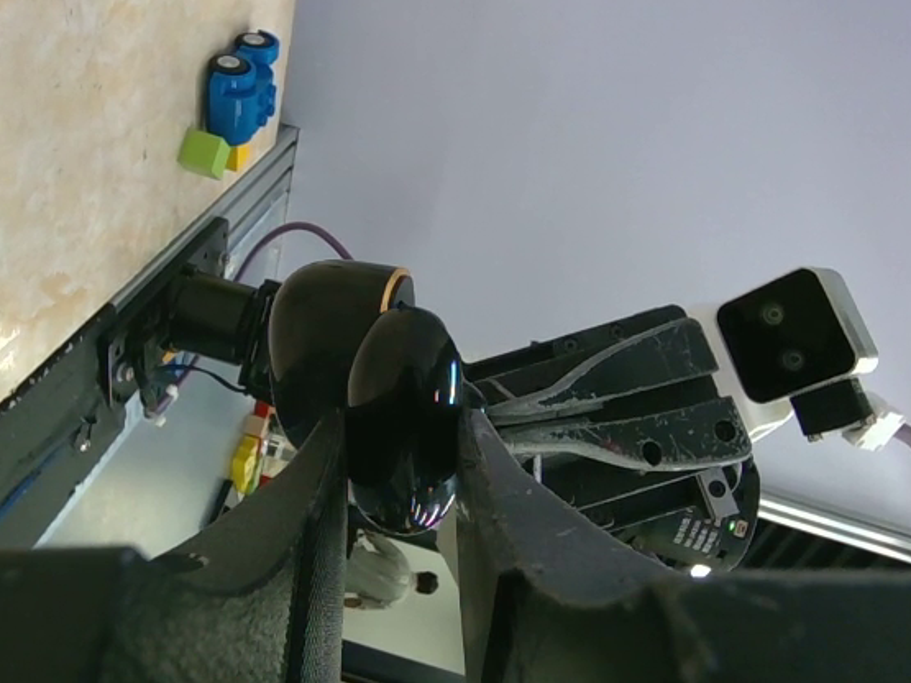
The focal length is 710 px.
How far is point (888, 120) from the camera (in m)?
0.663
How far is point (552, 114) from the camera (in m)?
0.718
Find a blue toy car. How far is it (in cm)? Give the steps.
Position in the image: (242, 92)
Opposite edges: (239, 145), (243, 34)
Span in pixels = sqrt((243 - 239)**2 + (145 - 34)**2) = 111 px
Physical span ~ 8.6 cm
Depth = focal length * physical span / span in pixels = 710 * 8.6 / 111 = 55.0 cm
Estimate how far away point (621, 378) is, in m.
0.234
